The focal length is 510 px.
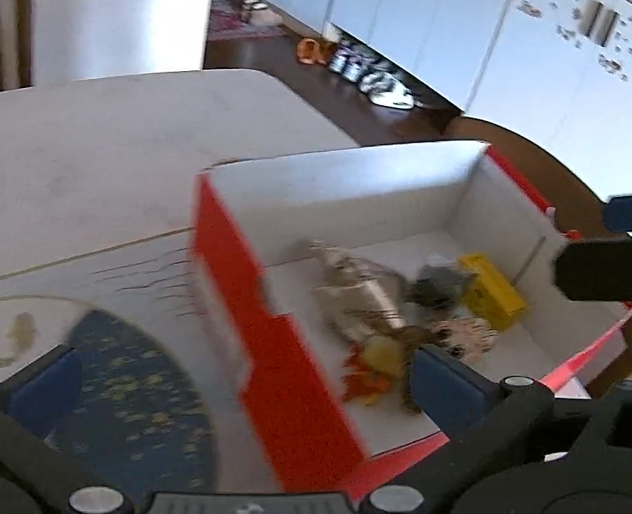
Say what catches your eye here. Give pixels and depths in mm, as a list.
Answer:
- silver foil pouch [353, 292]: 374 mm
- red-and-white cardboard box [233, 264]: 301 mm
- blue patterned place mat [130, 388]: 317 mm
- cartoon face charm [467, 338]: 385 mm
- yellow block [491, 292]: 425 mm

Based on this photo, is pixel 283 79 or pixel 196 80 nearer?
pixel 196 80

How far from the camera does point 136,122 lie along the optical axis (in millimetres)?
530

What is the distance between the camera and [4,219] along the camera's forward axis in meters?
0.383

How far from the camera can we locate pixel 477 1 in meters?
1.889

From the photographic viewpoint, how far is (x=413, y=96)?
2403 millimetres

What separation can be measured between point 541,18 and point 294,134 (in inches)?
64.28

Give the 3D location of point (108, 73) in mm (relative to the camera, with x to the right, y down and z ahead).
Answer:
(-565, -508, 1267)

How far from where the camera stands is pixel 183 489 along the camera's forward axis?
0.919 feet

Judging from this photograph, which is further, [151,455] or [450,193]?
[450,193]

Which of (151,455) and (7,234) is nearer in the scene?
(151,455)

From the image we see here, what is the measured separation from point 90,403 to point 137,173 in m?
0.247

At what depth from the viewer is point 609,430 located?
7.6 cm

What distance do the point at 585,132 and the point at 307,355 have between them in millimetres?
1888

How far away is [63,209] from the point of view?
0.412 metres

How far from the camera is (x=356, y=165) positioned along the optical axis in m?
0.394

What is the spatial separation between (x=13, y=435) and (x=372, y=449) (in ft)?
0.963

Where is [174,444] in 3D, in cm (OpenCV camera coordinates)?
(-8.6, 12.0, 29.9)
